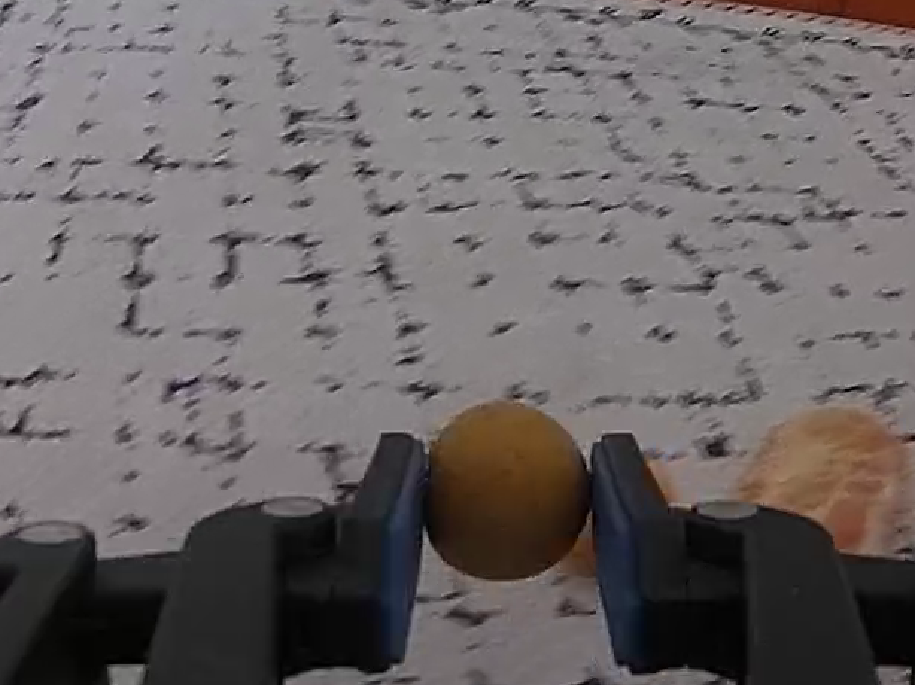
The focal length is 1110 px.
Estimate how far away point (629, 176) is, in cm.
36.0
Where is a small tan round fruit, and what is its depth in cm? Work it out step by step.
Pixel: (504, 469)
Opposite edges: (508, 402), (508, 580)
Apparent size = 580 - 402 = 178 px
True size ≈ 2.2 cm
Distance from the camera = focal length · true size / apparent size = 1110 · 2.2 / 178 = 13.7 cm
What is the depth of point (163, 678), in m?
0.07
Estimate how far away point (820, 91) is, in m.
0.46
